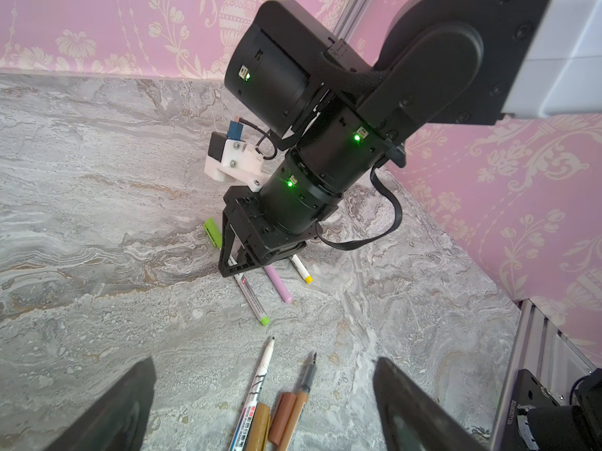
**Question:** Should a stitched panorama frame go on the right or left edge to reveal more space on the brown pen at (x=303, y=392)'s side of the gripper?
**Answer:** right

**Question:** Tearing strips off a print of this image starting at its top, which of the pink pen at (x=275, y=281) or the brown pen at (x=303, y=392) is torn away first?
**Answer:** the pink pen

